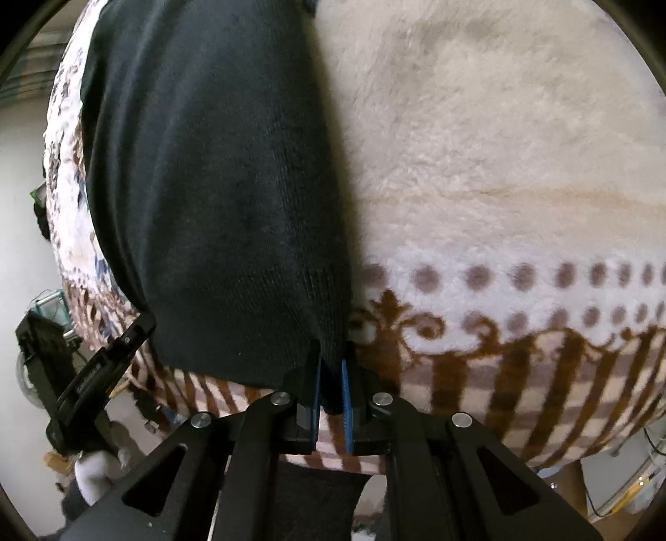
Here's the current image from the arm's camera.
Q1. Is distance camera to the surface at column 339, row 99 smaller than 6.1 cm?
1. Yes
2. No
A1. 2. No

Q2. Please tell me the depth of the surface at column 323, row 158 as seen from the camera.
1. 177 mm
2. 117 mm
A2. 2. 117 mm

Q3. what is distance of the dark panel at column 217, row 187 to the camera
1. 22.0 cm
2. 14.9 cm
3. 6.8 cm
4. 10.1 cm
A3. 2. 14.9 cm

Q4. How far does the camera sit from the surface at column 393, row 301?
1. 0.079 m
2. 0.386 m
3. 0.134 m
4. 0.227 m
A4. 3. 0.134 m

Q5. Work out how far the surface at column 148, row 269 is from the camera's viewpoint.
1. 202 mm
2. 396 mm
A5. 1. 202 mm

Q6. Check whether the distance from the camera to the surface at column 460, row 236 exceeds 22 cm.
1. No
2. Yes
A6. 1. No

